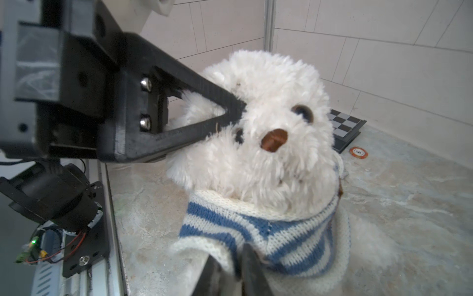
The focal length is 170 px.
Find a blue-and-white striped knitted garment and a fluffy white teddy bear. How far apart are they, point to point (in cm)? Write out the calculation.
Blue-and-white striped knitted garment: at (293, 243), depth ≈ 9.1 cm
Fluffy white teddy bear: at (258, 176), depth ≈ 9.4 cm
Offset across the image ≈ 3.9 cm
Depth offset = 9.4 - 9.1 = 0.3 cm
Distance = √(offset across the image² + depth offset²) = √(3.9² + 0.3²) = 3.9 cm
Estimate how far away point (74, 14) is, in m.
0.068
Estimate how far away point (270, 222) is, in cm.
9.3
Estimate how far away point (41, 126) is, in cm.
6.4
